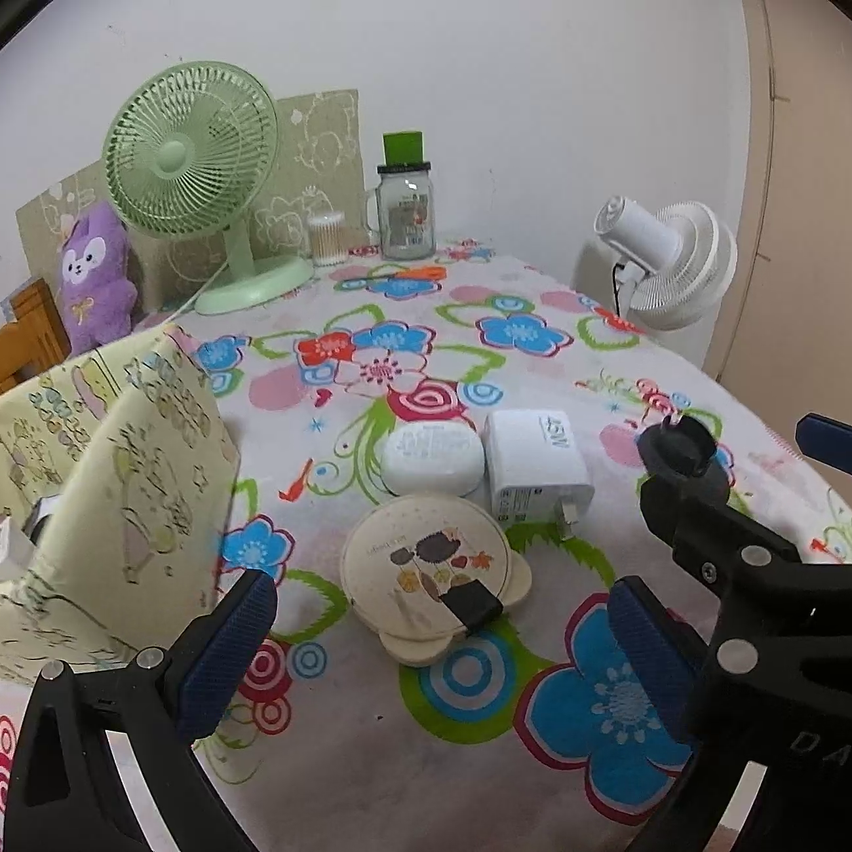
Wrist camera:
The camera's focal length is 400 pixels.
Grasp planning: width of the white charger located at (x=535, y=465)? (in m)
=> 0.046
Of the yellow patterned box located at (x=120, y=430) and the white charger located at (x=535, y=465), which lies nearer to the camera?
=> yellow patterned box
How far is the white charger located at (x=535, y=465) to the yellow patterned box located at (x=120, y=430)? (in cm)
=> 17.1
